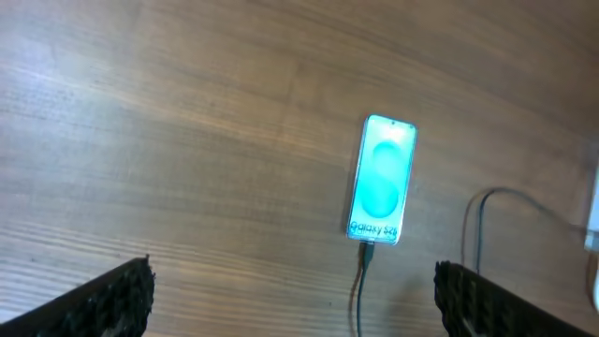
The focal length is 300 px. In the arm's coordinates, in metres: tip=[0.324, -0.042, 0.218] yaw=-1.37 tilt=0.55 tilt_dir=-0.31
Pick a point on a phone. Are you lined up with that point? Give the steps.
Phone: pixel (384, 167)
Spot straight below the gripper: (234, 204)
Gap right in the image ~ 0.175 m
Gap up in the image ~ 0.043 m
Image right, in the arm's axes = (cos(yaw), sin(yaw)) = (cos(-1.37), sin(-1.37)) = (0.199, -0.980)
Image up, in the arm's axes = (-sin(yaw), cos(yaw)) = (0.980, 0.199)
Move = gap right * image right + gap up * image up = 0.175 * (0.199, -0.980) + 0.043 * (0.980, 0.199) = (0.077, -0.163) m
Goal = tip + move = (0.324, -0.042) + (0.077, -0.163) = (0.401, -0.205) m
Length of the move = sqrt(0.077**2 + (-0.163)**2) = 0.180 m
Lined up (within 0.02 m)? 0.180 >= 0.02, so no
